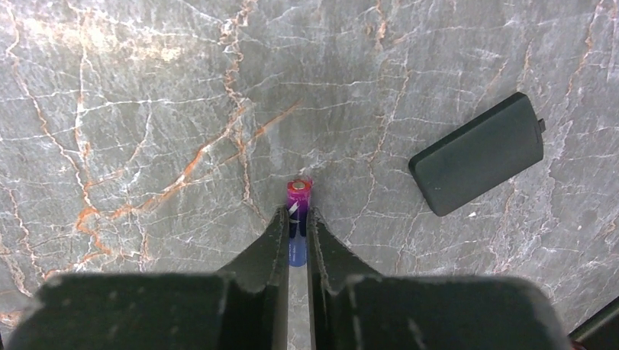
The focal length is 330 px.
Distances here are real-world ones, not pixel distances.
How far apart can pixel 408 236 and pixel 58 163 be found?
6.33 inches

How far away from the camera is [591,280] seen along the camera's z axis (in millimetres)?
224

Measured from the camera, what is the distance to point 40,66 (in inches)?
4.19

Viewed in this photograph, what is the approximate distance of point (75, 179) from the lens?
0.13 meters

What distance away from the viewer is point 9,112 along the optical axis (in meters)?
0.11

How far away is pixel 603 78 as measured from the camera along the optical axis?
14.7cm

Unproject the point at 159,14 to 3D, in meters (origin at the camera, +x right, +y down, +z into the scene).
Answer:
(-0.049, -0.052, 0.105)

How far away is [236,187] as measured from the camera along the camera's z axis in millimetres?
141

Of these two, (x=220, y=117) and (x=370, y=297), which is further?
(x=220, y=117)

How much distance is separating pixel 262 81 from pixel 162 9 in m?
0.04

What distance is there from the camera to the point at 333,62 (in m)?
0.12

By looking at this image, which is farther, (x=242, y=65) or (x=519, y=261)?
(x=519, y=261)

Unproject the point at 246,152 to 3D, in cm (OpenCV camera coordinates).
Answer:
(-2.6, -0.9, 13.5)

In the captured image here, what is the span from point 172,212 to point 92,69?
0.06m

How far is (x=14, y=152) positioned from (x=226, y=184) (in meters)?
0.08

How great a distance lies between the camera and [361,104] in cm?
13.3

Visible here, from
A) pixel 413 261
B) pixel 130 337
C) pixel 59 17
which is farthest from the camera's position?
pixel 413 261

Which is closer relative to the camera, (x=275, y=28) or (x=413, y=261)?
(x=275, y=28)

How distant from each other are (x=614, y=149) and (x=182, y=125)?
0.680 feet

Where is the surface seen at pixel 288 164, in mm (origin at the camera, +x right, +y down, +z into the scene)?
(-9, -5, 141)

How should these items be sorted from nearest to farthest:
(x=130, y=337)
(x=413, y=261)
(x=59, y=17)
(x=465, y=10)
(x=130, y=337), (x=59, y=17), (x=465, y=10), (x=413, y=261)

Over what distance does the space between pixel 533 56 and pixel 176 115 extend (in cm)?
14.4

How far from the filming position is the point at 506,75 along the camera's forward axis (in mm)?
138
